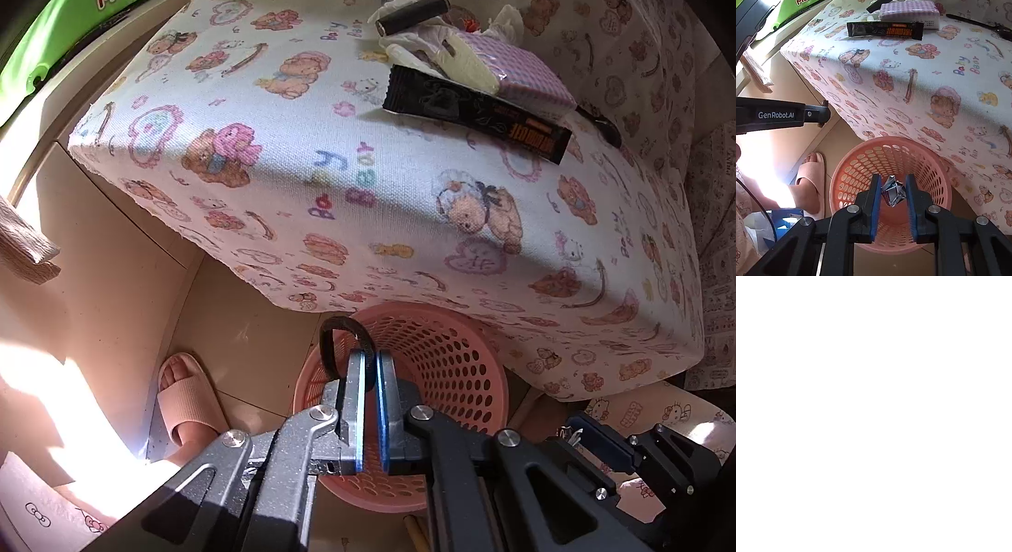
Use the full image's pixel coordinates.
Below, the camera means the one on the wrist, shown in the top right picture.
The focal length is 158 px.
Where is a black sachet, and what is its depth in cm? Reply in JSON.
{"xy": [885, 31], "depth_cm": 15.4}
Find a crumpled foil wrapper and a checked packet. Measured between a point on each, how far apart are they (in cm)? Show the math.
Crumpled foil wrapper: pixel (893, 192), depth ≈ 12.0 cm
Checked packet: pixel (910, 12), depth ≈ 14.1 cm
Offset in the image plane ≈ 19.2 cm
Depth offset = 14.1 − 12.0 = 2.1 cm
Total distance = √(offset in the image plane² + depth offset²) = √(19.2² + 2.1²) = 19.3 cm
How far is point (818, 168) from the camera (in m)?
0.524
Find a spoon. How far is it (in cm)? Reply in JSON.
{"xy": [987, 26], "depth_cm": 15.8}
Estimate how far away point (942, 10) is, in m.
0.183
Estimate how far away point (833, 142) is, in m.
0.604
